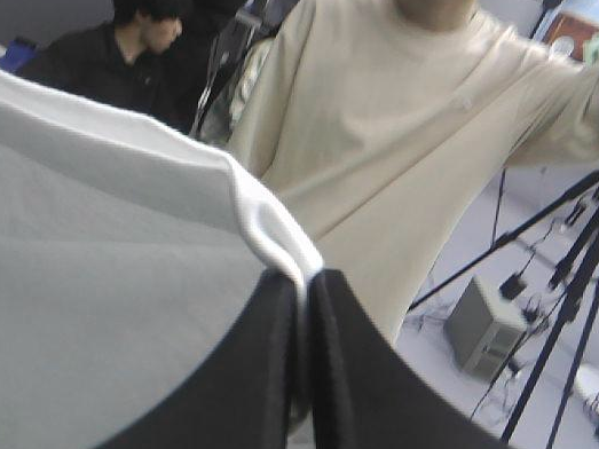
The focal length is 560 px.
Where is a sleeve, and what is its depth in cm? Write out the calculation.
Location: (584, 115)
Edge pixels: (585, 67), (585, 163)
Size in the image = 163 − 67 = 96 px
Physical size ≈ 12.7 cm
Distance from the camera = focal length × physical size / size in the image = 560 × 12.7 / 96 = 74.1 cm
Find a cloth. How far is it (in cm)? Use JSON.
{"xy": [378, 124], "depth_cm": 81.7}
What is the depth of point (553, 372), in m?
2.72
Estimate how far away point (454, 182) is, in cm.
83.0
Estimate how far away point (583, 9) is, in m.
4.03
